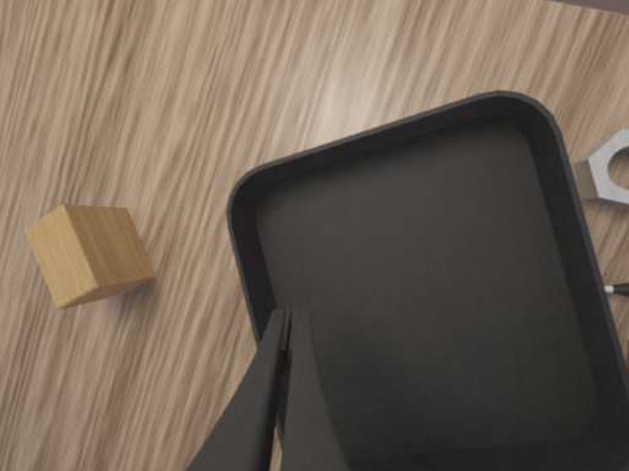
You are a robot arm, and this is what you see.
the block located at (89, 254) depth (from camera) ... 20.9 cm
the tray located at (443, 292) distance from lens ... 20.1 cm
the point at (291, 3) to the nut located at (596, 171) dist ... 19.0 cm
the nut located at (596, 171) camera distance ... 17.0 cm
